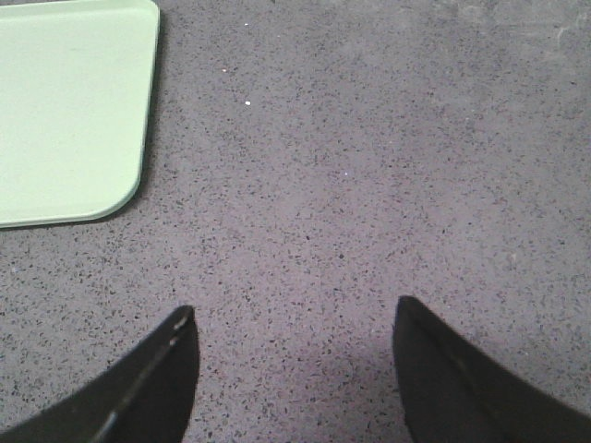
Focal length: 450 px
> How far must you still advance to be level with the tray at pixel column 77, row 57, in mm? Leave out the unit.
351
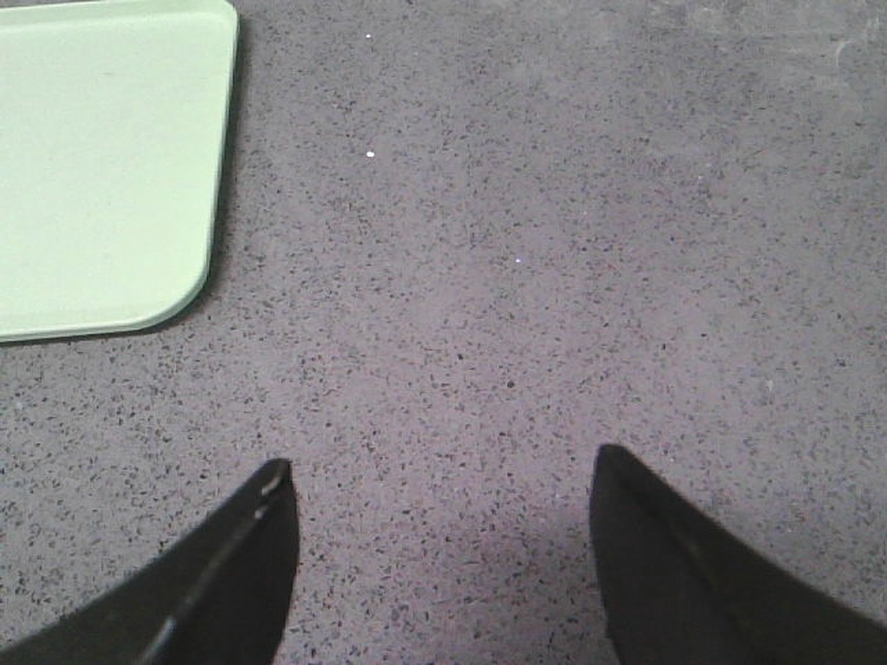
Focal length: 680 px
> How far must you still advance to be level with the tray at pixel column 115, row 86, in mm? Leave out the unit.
350
